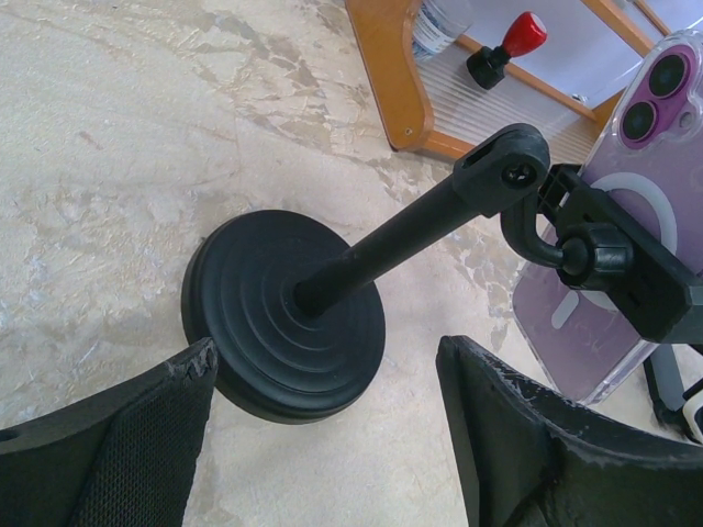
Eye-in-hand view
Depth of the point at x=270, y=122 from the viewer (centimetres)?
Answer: 30.4 cm
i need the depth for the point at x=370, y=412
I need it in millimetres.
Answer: 255 mm
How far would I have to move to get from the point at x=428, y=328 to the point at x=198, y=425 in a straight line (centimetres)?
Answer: 20.6 cm
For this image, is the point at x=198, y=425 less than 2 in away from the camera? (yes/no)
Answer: no
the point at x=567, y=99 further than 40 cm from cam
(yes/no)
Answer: yes
